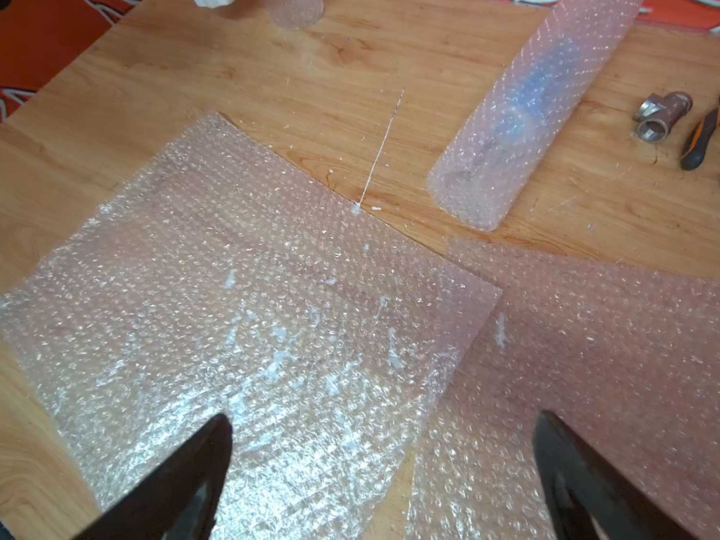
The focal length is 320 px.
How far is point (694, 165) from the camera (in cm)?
30.1
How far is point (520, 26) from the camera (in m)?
0.43
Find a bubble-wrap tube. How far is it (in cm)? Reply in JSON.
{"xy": [484, 167], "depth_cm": 26.3}
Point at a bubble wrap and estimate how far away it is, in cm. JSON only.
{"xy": [230, 296], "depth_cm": 30.4}
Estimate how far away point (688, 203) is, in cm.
29.7
